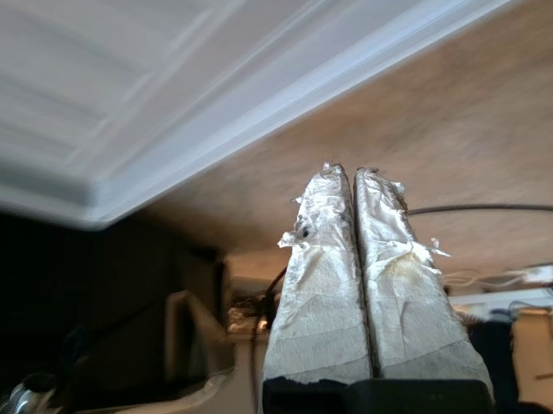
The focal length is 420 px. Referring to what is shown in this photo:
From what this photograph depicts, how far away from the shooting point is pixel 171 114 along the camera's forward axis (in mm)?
280

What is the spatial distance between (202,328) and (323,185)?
533 mm

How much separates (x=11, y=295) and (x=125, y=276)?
11.0cm

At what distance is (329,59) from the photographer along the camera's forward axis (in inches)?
8.35

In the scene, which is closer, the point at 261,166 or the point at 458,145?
the point at 458,145

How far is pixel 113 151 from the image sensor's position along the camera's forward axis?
1.096ft

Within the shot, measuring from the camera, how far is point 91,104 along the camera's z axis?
10.63 inches

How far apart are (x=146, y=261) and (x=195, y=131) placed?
9.88 inches

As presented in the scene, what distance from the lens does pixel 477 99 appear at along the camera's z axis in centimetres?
25.4

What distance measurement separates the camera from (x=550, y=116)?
0.272m

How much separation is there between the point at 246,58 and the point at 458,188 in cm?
28.7

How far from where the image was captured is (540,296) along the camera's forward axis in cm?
104.3

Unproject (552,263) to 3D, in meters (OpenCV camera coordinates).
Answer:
(0.614, 0.127, 0.873)

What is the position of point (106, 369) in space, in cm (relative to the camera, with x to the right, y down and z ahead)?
(-16.0, 15.4, 40.8)

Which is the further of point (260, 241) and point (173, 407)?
point (260, 241)

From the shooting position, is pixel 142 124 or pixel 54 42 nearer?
pixel 54 42

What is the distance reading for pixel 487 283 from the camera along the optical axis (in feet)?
3.548

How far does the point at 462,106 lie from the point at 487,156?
0.313 feet

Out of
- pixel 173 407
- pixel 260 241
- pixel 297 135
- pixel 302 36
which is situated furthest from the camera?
pixel 260 241

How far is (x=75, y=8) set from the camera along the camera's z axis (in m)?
0.194

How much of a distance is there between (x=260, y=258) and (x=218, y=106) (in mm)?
580

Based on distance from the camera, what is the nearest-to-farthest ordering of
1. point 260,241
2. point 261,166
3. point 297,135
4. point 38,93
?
point 38,93, point 297,135, point 261,166, point 260,241

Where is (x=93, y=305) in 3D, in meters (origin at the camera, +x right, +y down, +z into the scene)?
(-0.166, 0.090, 0.399)
